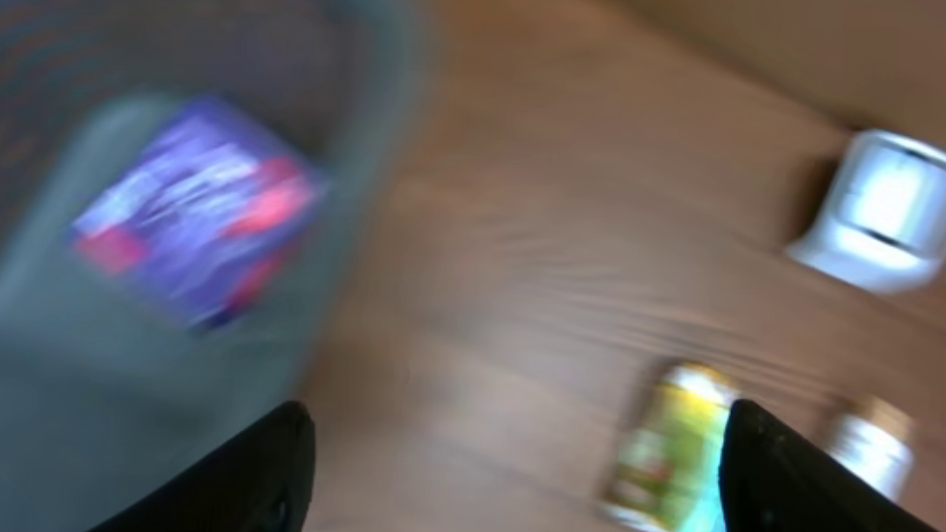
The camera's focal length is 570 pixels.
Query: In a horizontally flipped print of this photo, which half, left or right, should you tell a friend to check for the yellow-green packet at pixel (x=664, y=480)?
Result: Left.
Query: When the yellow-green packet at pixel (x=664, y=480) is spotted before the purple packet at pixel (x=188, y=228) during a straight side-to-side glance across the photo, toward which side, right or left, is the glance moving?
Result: Left.
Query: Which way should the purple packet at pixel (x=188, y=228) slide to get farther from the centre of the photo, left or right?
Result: Left.
